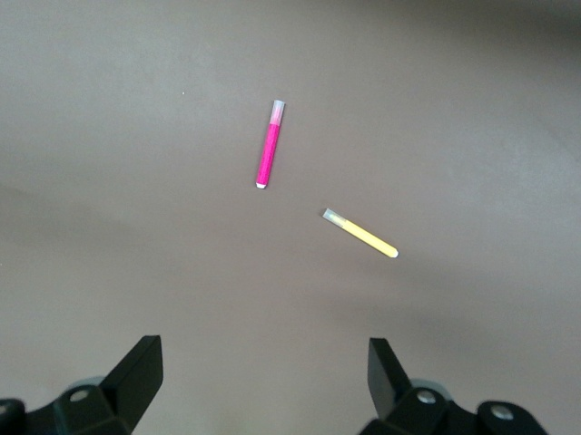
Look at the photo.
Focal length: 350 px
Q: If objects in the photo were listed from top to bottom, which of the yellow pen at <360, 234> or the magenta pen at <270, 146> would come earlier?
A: the magenta pen
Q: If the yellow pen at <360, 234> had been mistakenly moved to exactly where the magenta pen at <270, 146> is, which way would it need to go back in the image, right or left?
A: right
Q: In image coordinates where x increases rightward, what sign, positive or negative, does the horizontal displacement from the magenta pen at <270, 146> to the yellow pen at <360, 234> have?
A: positive
